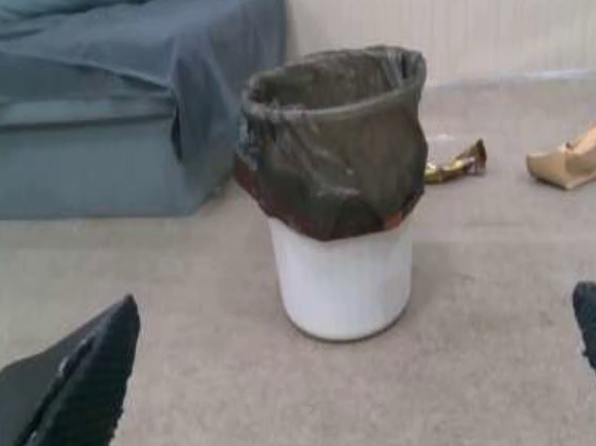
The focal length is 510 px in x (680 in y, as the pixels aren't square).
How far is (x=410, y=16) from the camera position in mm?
1617

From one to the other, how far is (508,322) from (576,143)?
47.4 cm

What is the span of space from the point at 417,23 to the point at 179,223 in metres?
0.941

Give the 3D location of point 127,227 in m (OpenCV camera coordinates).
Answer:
(-0.359, 0.010, 1.088)

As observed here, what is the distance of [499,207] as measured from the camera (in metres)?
0.939

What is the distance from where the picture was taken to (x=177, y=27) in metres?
1.010

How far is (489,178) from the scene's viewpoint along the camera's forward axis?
104.7 centimetres

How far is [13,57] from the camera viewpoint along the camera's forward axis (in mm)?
1024

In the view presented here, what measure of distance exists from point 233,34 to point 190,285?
498 mm

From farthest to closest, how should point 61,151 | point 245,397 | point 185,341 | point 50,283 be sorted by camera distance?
point 61,151
point 50,283
point 185,341
point 245,397

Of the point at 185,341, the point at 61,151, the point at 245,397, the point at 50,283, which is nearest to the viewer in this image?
the point at 245,397

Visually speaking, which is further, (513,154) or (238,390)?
(513,154)

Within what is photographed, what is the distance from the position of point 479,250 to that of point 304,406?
0.389 m

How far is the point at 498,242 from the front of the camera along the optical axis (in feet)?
2.753

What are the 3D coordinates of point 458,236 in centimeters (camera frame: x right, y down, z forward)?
(27.3, 1.9, 87.0)

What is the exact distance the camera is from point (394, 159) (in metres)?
0.616

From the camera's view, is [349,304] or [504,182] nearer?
[349,304]

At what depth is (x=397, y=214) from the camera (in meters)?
0.631

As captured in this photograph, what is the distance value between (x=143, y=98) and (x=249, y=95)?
37.9 centimetres

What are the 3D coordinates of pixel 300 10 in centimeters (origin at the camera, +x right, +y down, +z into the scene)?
(0.8, -50.1, 168.0)

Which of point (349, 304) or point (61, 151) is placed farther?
point (61, 151)

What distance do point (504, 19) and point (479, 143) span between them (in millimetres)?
640

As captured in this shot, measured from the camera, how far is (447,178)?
1.069 meters
